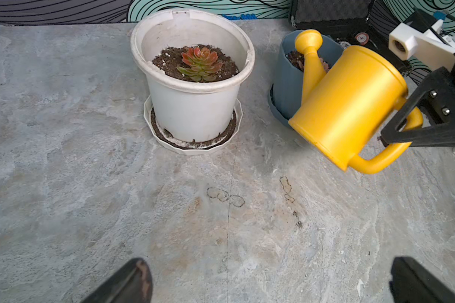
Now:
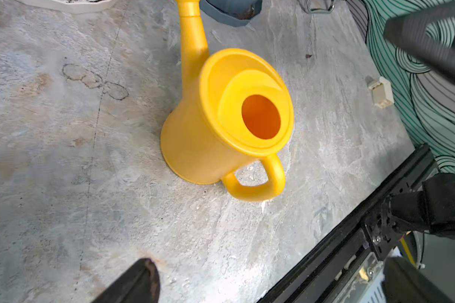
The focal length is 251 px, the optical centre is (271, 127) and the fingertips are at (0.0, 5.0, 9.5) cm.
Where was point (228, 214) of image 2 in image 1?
[328, 297]
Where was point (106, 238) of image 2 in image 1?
out of view
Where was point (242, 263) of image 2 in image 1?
out of view
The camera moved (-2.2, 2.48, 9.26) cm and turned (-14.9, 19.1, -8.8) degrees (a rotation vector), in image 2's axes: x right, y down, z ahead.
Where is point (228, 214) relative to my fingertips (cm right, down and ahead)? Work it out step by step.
In image 1: (328, 297)
Lens distortion: small
Corrected for the turn = (328, 297) rotated by (14.9, -19.1, 8.8) degrees = (223, 214)
Parallax in x = 223 - 228 = -5 px, too small to triangulate
Depth by eye ≈ 29.4 cm
Right of the camera ≈ -5.0 cm
Down from the camera ≈ 9.6 cm
From the fingertips = (right, down, depth) - fingertips = (-5.0, 9.6, 29.4) - (0.0, 5.0, 9.5) = (-5.0, 4.6, 19.9) cm
Between the fingers? no
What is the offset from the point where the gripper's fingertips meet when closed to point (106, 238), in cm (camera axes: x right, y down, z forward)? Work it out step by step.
In image 1: out of view, so can't triangulate
Depth by eye ≈ 22.1 cm
Right of the camera ≈ -14.5 cm
Down from the camera ≈ 9.2 cm
From the fingertips = (right, down, depth) - fingertips = (-14.5, 9.2, 22.1) - (0.0, 5.0, 9.5) = (-14.5, 4.2, 12.6) cm
Between the fingers? no
